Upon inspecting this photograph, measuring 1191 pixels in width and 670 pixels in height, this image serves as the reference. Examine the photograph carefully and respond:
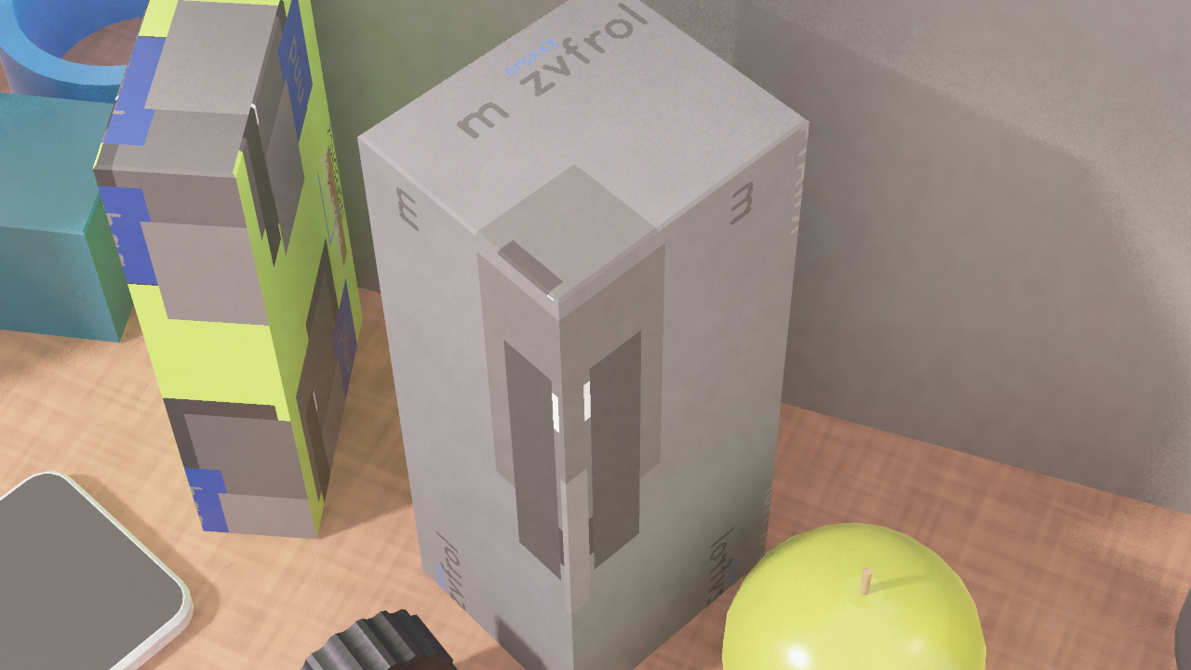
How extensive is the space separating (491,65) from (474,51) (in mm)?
99

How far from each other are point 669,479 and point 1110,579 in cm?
16.1

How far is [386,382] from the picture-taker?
0.657m

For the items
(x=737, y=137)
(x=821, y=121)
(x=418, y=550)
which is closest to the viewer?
(x=737, y=137)

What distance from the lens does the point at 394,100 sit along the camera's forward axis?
601 millimetres

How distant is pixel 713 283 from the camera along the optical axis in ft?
1.570

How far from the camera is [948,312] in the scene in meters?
0.589

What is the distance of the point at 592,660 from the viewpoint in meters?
0.564

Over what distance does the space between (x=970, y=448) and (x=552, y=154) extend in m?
0.230

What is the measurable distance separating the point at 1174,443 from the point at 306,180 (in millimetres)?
265

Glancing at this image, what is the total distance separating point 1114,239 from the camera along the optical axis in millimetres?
543

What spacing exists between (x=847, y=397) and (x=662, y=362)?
0.165 meters

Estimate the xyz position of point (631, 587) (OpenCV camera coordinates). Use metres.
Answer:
(0.010, 0.069, 0.553)

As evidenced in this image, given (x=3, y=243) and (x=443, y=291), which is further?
(x=3, y=243)

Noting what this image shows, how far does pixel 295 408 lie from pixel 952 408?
0.200 m

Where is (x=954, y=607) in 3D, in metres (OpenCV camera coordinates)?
(0.095, 0.072, 0.537)

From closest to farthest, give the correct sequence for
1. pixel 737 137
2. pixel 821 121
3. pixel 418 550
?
pixel 737 137, pixel 821 121, pixel 418 550

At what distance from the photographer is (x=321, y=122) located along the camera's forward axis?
58.6cm

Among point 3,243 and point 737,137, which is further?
point 3,243

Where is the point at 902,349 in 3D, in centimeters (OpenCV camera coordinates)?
(9.2, 0.4, 60.9)

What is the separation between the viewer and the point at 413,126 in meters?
0.464

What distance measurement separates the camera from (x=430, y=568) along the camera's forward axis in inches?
23.84
